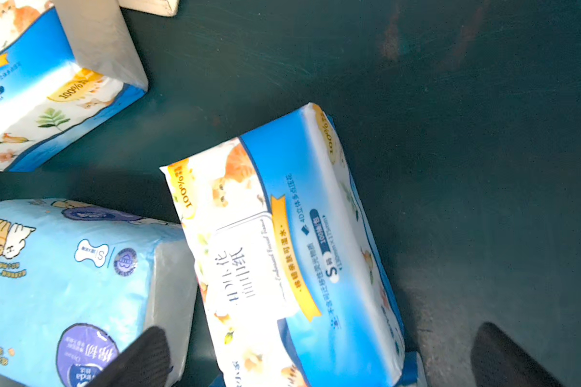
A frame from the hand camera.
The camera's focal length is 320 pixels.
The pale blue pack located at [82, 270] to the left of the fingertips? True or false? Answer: true
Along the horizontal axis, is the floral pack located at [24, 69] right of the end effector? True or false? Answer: false
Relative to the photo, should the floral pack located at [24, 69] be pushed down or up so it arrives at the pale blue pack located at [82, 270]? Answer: down
